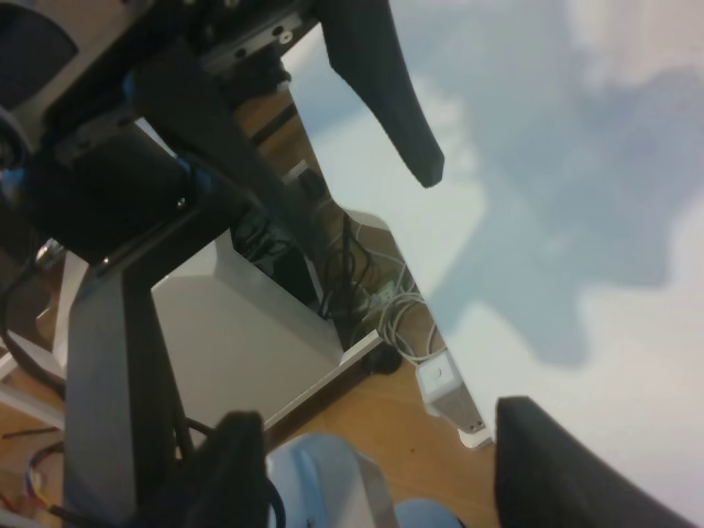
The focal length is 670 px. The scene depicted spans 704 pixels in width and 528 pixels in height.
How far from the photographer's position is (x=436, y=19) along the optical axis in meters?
0.462

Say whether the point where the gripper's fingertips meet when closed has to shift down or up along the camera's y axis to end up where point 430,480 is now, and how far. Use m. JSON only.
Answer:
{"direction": "down", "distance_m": 0.363}

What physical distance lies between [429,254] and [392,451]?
3.398 ft

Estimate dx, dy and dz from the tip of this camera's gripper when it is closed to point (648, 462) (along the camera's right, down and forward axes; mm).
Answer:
(98, 37, 110)

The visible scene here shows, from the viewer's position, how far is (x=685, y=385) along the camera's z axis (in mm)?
237

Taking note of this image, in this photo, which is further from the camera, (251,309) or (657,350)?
(251,309)

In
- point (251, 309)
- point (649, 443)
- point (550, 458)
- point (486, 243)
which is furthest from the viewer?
point (251, 309)

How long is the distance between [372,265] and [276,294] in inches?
11.94

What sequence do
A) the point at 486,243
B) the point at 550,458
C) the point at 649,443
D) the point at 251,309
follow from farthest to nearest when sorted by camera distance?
the point at 251,309
the point at 486,243
the point at 649,443
the point at 550,458

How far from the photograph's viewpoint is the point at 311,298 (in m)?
1.554

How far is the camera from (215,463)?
0.097 m

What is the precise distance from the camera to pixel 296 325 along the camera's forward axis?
53.28 inches

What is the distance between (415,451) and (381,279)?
0.416 meters

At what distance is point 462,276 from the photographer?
12.71 inches

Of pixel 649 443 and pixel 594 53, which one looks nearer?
pixel 649 443

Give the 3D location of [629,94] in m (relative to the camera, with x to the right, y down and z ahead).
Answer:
(0.132, -0.082, 0.324)

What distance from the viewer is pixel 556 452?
0.313 feet

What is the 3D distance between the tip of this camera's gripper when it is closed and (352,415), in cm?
133.0

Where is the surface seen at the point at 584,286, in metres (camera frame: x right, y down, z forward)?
(0.096, 0.009, 0.281)

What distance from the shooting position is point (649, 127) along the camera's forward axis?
12.05 inches

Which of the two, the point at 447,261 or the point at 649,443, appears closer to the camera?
the point at 649,443

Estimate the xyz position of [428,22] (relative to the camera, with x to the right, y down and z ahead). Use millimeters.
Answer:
(51, -167, 465)

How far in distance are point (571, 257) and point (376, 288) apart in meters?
1.243

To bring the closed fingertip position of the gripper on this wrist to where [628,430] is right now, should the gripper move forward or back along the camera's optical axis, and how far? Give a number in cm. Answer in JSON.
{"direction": "forward", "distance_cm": 11.9}

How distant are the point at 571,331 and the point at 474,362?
0.144 feet

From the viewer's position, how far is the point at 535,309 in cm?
28.9

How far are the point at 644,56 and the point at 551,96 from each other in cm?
4.7
